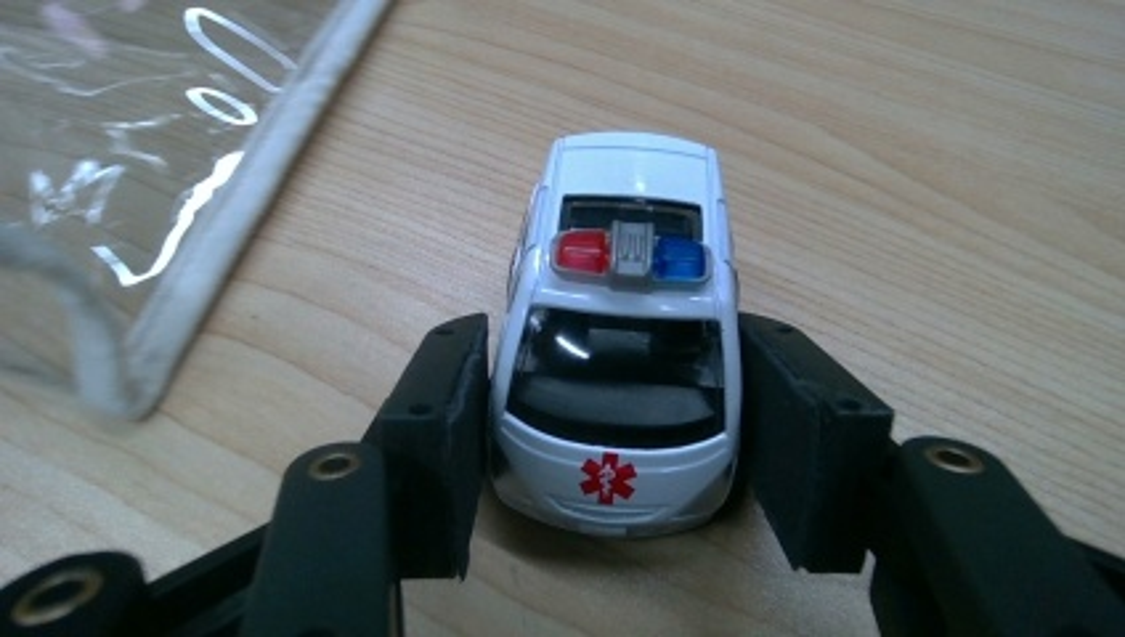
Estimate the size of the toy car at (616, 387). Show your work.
Physical size ≈ 6.3 cm
Edges: (609, 535), (629, 134)
Apparent size = √((629 - 609)² + (535 - 134)²) = 401 px
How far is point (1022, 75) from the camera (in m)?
0.17
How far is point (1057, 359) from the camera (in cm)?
11.8
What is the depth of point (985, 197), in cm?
14.2
